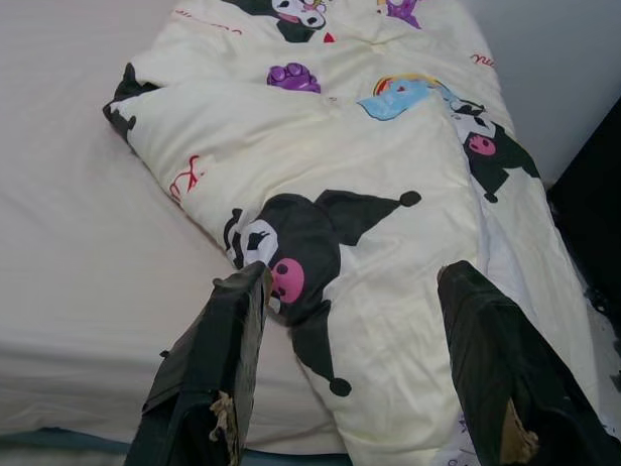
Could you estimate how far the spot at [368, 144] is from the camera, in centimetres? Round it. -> Roughly 42 centimetres
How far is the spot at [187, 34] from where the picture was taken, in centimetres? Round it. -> Roughly 63 centimetres
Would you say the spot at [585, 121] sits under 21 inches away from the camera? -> No
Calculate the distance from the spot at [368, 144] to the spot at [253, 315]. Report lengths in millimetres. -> Roughly 354 millimetres
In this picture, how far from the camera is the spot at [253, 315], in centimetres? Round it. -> Roughly 9 centimetres
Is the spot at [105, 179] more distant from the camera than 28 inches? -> No
